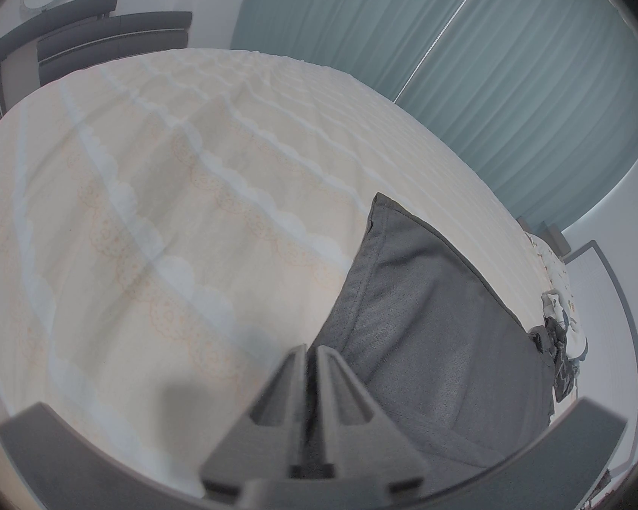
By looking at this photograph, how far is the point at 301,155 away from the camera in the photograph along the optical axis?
19.2 centimetres

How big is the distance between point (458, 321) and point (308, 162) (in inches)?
8.62

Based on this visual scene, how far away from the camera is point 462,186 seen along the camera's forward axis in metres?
0.465

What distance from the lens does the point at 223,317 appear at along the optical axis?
9.1 cm

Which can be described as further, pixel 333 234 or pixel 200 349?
pixel 333 234

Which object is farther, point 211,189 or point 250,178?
point 250,178

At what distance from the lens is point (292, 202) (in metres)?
0.152

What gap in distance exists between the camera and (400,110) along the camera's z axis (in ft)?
2.542

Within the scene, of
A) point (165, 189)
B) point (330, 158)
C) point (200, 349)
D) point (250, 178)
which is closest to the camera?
point (200, 349)

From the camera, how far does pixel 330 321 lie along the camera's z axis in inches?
4.47

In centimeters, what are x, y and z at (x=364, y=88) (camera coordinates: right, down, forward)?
(21.7, -76.1, 71.6)

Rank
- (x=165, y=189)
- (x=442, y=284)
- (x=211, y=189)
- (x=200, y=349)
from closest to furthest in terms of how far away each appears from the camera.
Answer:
(x=200, y=349) → (x=165, y=189) → (x=211, y=189) → (x=442, y=284)

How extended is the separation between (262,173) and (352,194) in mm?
91

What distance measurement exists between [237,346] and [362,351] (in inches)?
2.77

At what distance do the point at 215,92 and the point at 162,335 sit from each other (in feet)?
0.994

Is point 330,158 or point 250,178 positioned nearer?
point 250,178

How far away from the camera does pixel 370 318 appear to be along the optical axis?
0.404 ft

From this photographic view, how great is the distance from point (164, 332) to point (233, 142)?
0.547 ft

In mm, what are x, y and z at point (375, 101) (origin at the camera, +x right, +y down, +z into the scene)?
(215, -569, 597)

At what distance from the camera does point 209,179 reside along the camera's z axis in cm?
12.8

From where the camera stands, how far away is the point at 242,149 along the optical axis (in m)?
0.159

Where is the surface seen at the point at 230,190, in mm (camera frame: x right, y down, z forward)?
(-65, -47, 132)

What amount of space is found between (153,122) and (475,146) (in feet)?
5.519
